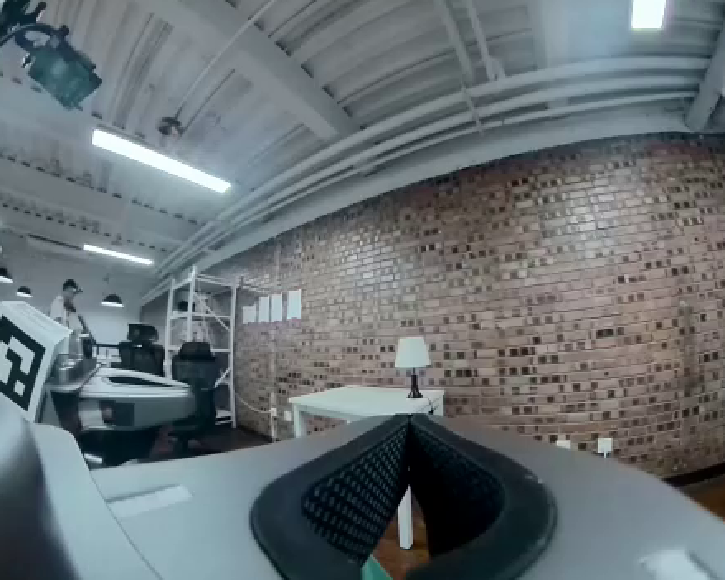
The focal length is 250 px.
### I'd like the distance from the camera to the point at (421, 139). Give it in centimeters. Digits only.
174.7

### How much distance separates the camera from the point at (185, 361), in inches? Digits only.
84.8

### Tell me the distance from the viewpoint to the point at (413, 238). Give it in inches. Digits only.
73.4

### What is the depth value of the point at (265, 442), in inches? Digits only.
96.5

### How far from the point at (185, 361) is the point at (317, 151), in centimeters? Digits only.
241.8

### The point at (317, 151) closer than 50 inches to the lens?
no

